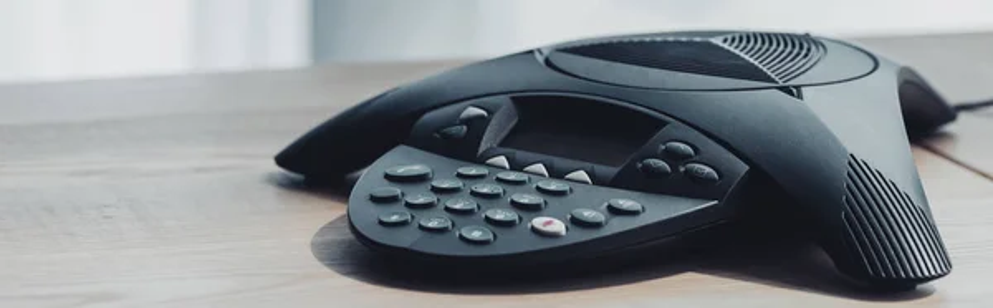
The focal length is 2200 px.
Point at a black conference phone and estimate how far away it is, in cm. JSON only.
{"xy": [639, 151], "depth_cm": 108.4}
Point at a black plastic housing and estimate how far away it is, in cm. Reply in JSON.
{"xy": [724, 101], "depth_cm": 110.6}
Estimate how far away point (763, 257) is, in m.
1.070
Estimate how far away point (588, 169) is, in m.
1.087
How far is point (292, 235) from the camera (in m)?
1.102
